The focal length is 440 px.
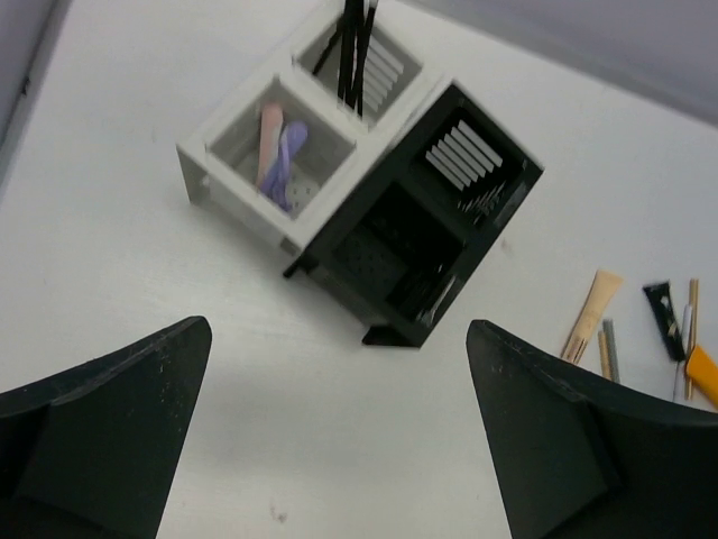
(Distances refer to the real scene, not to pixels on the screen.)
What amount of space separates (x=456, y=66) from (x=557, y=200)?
19.8cm

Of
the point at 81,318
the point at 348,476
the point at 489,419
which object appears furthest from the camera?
the point at 348,476

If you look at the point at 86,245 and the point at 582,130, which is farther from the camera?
the point at 582,130

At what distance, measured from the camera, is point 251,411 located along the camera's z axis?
0.39m

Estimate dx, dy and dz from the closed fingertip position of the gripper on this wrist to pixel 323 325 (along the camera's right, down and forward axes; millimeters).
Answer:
(-24, 30, 273)

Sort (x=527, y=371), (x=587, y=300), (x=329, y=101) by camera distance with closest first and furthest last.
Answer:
(x=527, y=371) → (x=329, y=101) → (x=587, y=300)

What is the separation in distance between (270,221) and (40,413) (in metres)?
0.23

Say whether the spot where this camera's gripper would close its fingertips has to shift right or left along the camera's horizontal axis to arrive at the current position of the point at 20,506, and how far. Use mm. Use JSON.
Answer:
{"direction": "left", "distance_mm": 46}

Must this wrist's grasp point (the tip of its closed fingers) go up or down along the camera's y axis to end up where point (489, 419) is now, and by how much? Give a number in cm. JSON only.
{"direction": "down", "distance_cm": 2.4}

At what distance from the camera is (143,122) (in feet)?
1.33

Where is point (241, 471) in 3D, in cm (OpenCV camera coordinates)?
(-9.9, 17.1, 38.3)

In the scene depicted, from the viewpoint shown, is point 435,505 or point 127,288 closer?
point 127,288

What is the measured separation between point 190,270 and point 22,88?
8.71 inches

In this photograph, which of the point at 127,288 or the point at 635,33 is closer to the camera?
the point at 127,288

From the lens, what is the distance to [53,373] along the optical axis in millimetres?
356

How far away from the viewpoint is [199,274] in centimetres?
39.9

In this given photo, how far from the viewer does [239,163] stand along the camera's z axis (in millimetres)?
393

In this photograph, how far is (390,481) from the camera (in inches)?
16.44

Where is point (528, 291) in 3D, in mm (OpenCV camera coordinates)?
(196, 17, 492)

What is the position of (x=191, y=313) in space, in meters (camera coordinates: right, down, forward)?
(-0.146, 0.034, 0.392)

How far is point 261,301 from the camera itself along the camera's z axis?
16.16 inches

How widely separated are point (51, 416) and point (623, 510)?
0.304 feet

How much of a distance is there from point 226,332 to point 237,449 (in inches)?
4.07

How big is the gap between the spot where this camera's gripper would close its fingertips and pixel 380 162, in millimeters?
204

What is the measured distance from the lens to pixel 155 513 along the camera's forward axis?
111mm

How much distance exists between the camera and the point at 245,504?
1.247 ft

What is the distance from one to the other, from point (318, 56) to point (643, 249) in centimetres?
46.3
